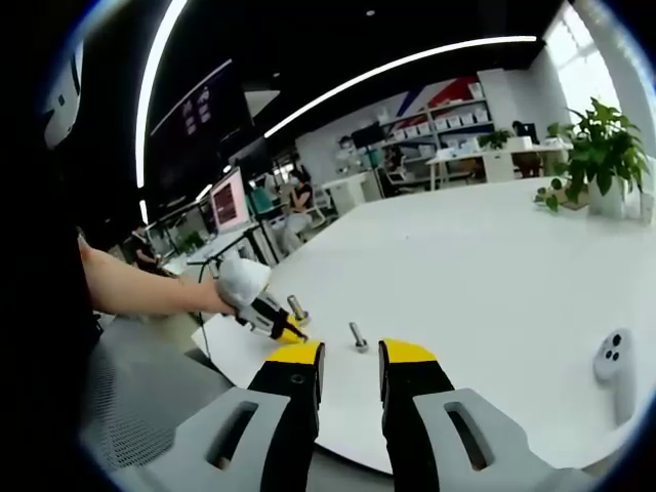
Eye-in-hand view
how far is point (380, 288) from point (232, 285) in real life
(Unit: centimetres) 31 cm
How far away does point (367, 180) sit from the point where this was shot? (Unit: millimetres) 4248 mm
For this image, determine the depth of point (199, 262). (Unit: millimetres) 673 mm
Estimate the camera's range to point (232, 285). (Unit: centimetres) 28 cm
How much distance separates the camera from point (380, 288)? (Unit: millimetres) 465 mm
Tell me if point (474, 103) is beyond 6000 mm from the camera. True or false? False
